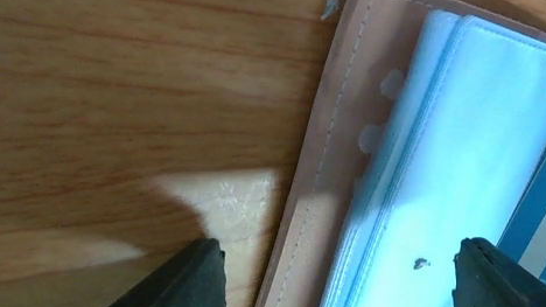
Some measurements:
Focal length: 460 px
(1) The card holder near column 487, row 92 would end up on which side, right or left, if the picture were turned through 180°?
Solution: left
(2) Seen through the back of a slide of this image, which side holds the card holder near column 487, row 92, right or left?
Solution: left
